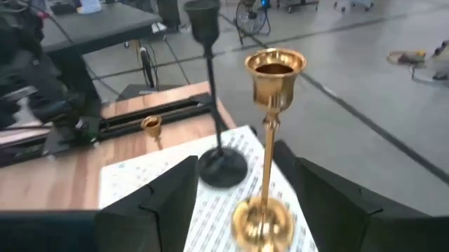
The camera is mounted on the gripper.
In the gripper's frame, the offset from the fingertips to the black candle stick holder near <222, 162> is 0.6 inches to the left, 3.5 inches down and 6.4 inches forward.
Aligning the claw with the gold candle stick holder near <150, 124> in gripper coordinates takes 5.5 inches to the left and 3.2 inches down.
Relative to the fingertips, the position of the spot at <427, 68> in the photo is higher.
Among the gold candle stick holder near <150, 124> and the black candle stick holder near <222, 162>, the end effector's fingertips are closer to the black candle stick holder.
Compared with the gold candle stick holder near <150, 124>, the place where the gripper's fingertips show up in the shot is lower.
